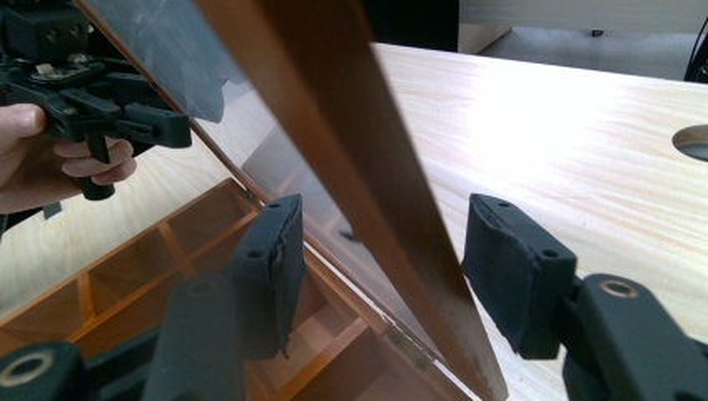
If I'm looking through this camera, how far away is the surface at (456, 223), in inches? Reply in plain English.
Maybe 10.9 inches.

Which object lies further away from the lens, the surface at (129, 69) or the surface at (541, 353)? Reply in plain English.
Looks like the surface at (129, 69).

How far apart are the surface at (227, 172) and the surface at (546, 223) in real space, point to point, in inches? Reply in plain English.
My estimate is 13.1 inches.

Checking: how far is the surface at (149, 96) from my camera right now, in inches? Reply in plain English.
Roughly 10.9 inches from the viewpoint.

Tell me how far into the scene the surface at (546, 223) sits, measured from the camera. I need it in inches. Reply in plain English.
About 10.1 inches from the camera.

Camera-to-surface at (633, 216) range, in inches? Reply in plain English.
Roughly 9.6 inches.

